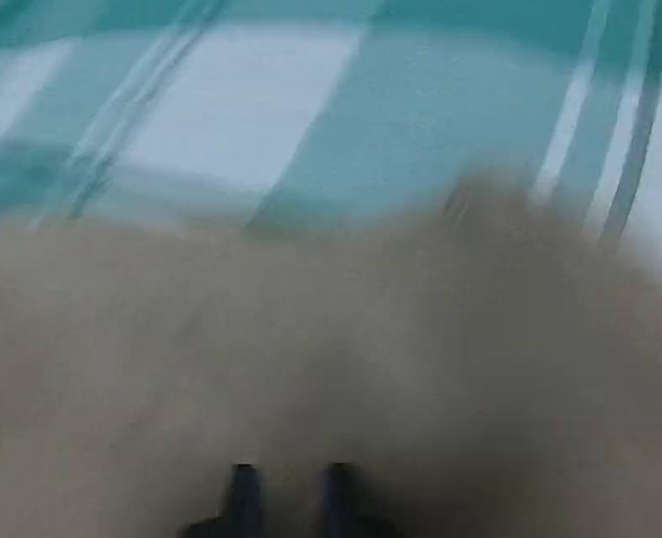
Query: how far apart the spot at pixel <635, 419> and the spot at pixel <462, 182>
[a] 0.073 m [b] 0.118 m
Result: a
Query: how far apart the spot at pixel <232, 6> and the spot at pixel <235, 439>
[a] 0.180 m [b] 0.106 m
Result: a
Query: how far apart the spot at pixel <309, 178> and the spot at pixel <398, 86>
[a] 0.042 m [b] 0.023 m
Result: a
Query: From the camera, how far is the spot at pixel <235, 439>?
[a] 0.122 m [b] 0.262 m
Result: a
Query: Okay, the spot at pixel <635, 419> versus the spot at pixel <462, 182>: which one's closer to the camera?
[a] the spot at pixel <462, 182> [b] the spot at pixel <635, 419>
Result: b
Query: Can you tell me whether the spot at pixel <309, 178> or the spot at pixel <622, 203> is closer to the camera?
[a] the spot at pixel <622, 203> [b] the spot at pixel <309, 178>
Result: a
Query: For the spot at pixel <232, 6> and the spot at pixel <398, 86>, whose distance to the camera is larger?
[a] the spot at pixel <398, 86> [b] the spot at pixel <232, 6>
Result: b
